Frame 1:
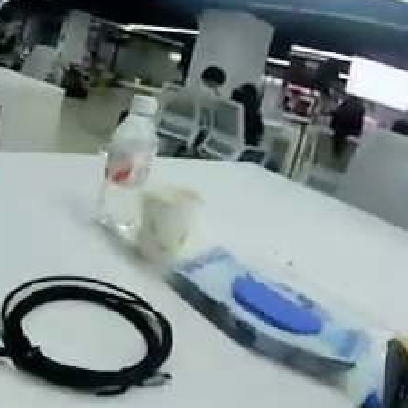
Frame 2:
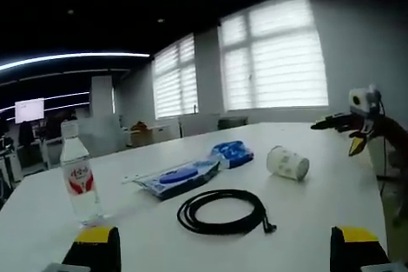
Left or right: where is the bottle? Left.
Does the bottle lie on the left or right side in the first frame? Left.
